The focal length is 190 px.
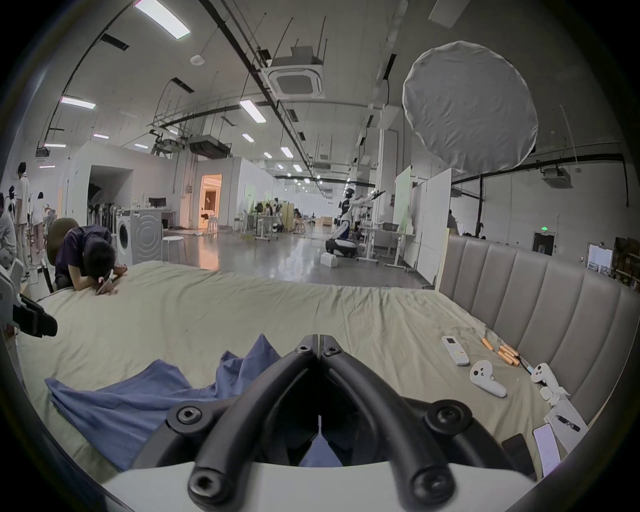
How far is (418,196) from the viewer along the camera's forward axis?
134.75 inches

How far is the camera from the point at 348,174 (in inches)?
282.08

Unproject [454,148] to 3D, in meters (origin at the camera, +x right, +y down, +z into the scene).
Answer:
(0.816, -0.657, 0.840)

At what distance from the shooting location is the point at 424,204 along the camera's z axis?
3094 millimetres

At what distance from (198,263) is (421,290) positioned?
3.192m

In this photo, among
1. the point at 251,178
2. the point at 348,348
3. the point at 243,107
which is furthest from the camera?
the point at 251,178

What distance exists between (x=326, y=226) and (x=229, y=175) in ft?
14.031

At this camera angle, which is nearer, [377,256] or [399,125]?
[377,256]

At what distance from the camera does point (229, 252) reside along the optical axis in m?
3.766

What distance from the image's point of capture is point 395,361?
432 mm

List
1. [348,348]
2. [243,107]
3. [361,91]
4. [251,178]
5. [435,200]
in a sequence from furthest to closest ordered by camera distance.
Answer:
1. [251,178]
2. [361,91]
3. [243,107]
4. [435,200]
5. [348,348]

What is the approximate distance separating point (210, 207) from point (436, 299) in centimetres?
812.1

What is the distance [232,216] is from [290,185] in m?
2.551

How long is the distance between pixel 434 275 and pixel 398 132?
5.200 meters

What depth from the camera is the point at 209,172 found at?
6287 mm

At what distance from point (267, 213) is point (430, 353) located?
21.790ft

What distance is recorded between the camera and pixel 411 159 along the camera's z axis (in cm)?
548.8

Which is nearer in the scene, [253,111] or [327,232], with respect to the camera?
[253,111]

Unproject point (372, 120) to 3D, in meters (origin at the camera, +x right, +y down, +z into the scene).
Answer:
(1.785, -4.656, 5.235)

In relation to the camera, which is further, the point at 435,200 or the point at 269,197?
the point at 269,197

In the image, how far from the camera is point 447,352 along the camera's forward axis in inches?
17.59

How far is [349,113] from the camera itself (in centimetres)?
528.5

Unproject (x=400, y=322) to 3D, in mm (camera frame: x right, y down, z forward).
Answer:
(298, 246, 640)
